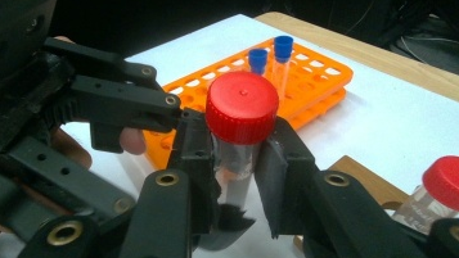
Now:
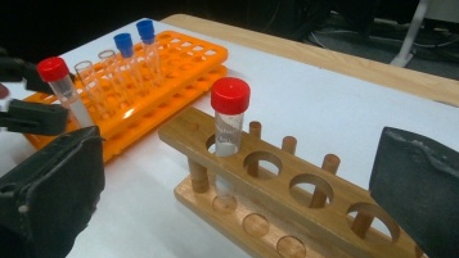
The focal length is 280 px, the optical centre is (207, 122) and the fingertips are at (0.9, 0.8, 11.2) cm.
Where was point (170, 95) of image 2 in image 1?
[289, 119]
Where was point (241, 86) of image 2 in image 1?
out of view
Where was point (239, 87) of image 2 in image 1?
out of view
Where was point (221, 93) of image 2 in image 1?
[449, 178]
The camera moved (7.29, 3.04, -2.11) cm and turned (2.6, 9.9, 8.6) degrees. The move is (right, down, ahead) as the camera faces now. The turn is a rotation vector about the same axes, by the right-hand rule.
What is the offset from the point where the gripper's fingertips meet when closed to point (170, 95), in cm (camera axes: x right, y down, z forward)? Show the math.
In image 1: (289, 119)
Lens distortion: small
Corrected for the turn = (289, 119) rotated by (-2.6, -9.9, -8.6) degrees = (238, 123)
Shift in x = 238 − 170 = 68 px
Pixels from centre = 238 − 207 = 31 px
Depth = (focal length × move right − pixels from centre × move ahead) / shift = (280 × 7.29 − 31 × (-2.11)) / 68 = (2041.2 − (-65.41)) / 68 = 2106.61 / 68 = 31.0 cm
Right of the camera = (x − centre x) × depth / focal length = (170 − 207) × 31.0 / 280 = -4.1 cm
Down from the camera = (y − centre y) × depth / focal length = (95 − 122) × 31.0 / 280 = -3.0 cm
From the fingertips = (right, down, depth) − fingertips = (-4.1, -3.0, 31.0) − (0.9, 0.8, 11.2) = (-5.0, -3.8, 19.8) cm
Would closing now pinch that exact spot? no
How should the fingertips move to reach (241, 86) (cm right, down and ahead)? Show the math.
In image 1: out of view, so can't triangulate
Estimated depth ≈ 14.7 cm
Right of the camera = (x − centre x) × depth / focal length = (241 − 207) × 14.7 / 280 = 1.8 cm
Down from the camera = (y − centre y) × depth / focal length = (86 − 122) × 14.7 / 280 = -1.9 cm
From the fingertips = (right, down, depth) − fingertips = (1.8, -1.9, 14.7) − (0.9, 0.8, 11.2) = (0.9, -2.7, 3.5) cm
Would closing now pinch that exact spot? no
